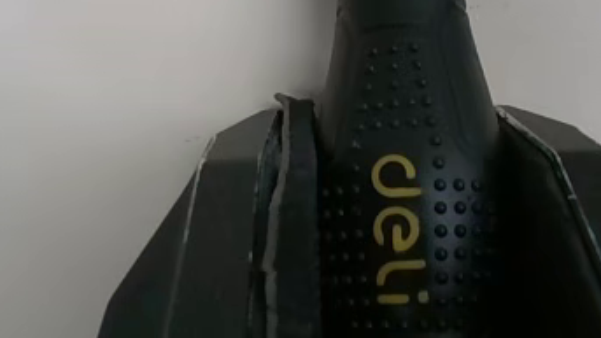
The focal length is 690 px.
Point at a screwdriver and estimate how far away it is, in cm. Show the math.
Location: (409, 139)
Edge pixels: (323, 95), (488, 91)
Size in the image = √((488 - 323)² + (95 - 91)²) = 165 px
Real size ≈ 2.0 cm
Distance = focal length × real size / size in the image = 690 × 2.0 / 165 = 8.4 cm
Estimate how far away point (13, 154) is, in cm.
10.0
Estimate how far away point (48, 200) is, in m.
0.098
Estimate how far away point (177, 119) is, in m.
0.100
